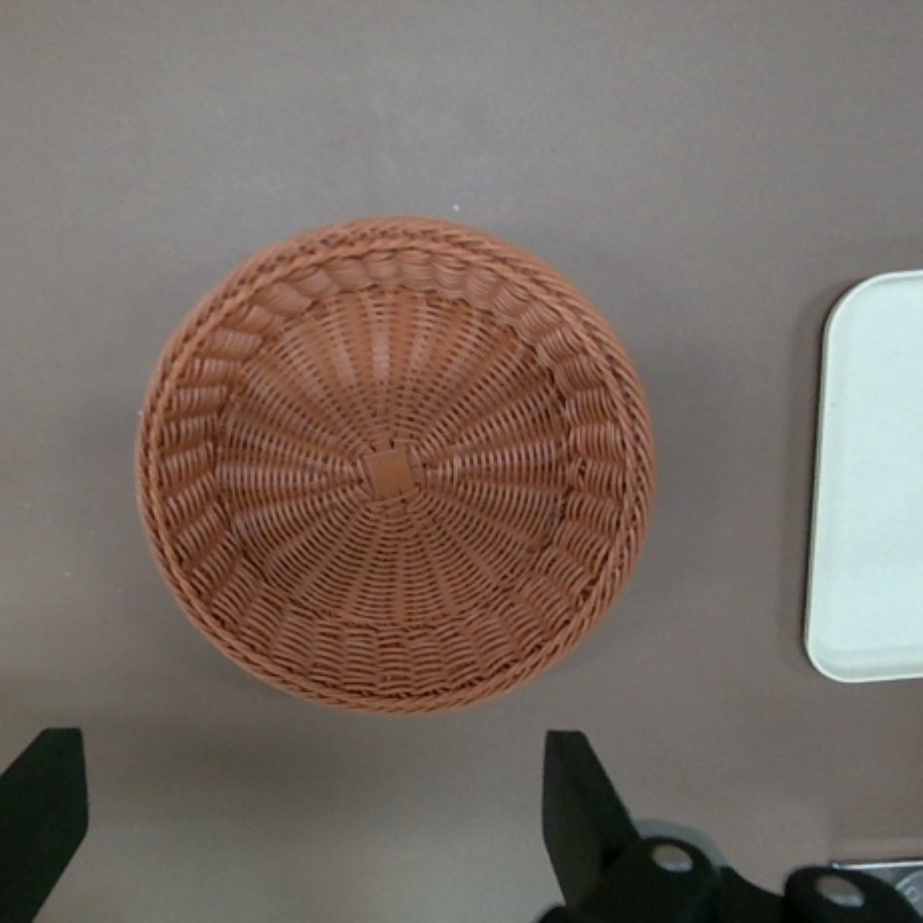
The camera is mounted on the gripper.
**Question:** What translation, sideways and vertical only, points the jaws at the basket at [396, 466]? (in cm)
**Answer:** right 2.5, up 1.5

**Question:** how far ahead of the gripper tips is the basket at [396, 466] along its axis
(in cm)
**Answer:** 32.4

